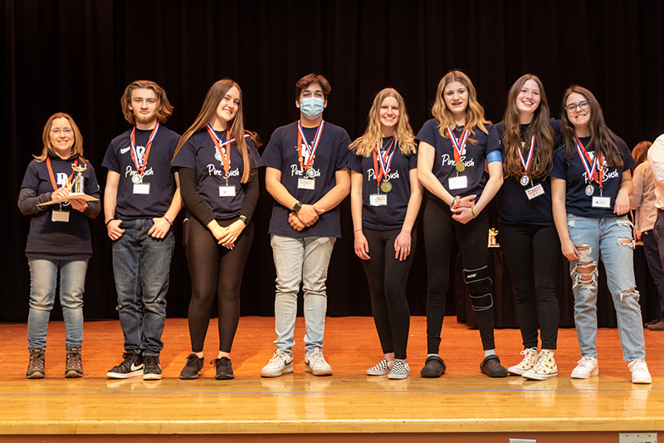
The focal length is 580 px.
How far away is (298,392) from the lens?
278cm

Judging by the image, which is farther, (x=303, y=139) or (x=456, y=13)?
(x=456, y=13)

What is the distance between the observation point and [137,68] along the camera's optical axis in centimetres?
613

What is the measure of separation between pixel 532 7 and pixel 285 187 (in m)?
4.30

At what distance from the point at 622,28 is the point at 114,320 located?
608 cm

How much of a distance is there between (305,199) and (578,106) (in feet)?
5.04

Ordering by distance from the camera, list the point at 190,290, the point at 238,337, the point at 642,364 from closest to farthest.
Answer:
the point at 642,364 < the point at 238,337 < the point at 190,290

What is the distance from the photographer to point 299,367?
3.45 m

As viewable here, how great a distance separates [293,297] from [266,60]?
12.0 feet

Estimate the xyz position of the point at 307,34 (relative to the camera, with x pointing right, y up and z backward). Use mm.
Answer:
(-263, 2008, -6258)

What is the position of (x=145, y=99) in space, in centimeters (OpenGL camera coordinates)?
(-104, 68, -324)

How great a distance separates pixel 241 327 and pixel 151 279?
2.28m

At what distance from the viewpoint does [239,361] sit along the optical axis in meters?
3.66

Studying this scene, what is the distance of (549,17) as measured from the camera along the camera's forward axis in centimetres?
617

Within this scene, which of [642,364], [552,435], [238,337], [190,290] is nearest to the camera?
[552,435]

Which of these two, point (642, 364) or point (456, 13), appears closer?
point (642, 364)

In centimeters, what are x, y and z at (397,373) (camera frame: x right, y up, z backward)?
(35, -80, -305)

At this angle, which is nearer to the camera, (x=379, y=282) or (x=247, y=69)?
(x=379, y=282)

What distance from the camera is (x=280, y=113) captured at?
245 inches

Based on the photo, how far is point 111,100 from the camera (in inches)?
237

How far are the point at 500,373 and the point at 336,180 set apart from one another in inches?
54.4

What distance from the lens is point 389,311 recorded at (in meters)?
3.13

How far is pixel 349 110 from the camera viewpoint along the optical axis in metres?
6.25
